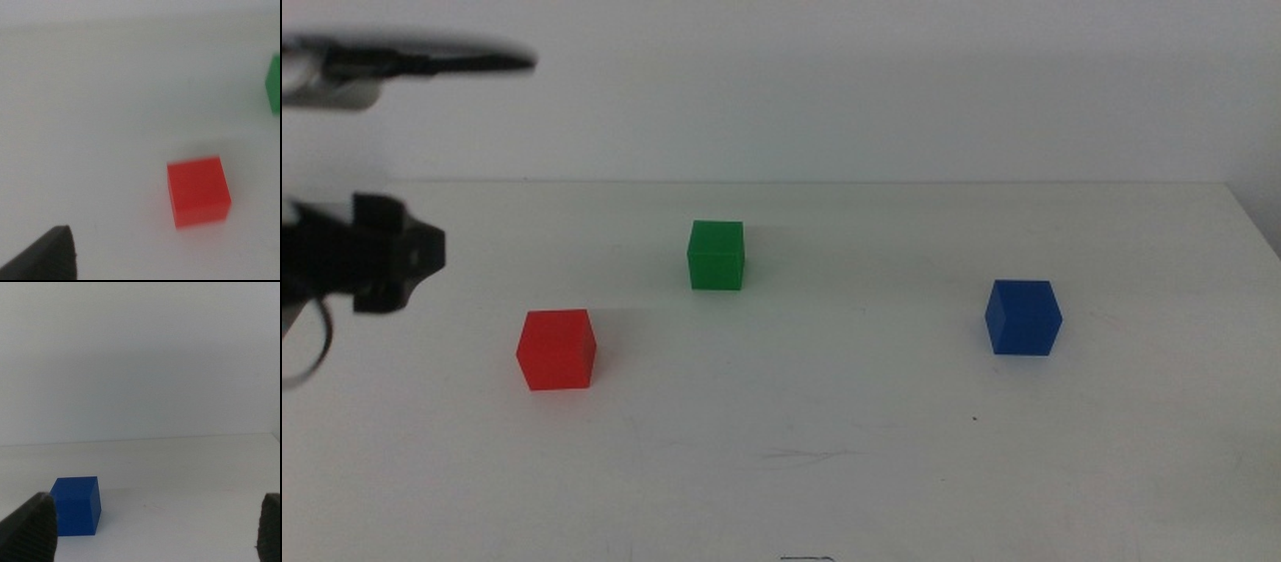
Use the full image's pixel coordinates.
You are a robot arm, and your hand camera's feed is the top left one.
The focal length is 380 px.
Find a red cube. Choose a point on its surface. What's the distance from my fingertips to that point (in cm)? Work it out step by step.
Where the fingertips would meet: pixel (198, 244), depth ≈ 11.9 cm
Red cube: pixel (199, 192), depth ≈ 33.2 cm
Forward = object depth − fingertip depth = 33.2 − 11.9 = 21.3 cm
Right of the fingertips ≈ 0.8 cm
Down from the fingertips ≈ 0.6 cm
Total distance = √(forward² + right² + down²) = √(21.3² + 0.8² + 0.6²) = 21.3 cm
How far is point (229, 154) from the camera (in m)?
0.41
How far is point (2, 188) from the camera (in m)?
0.39
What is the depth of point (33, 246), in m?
0.10
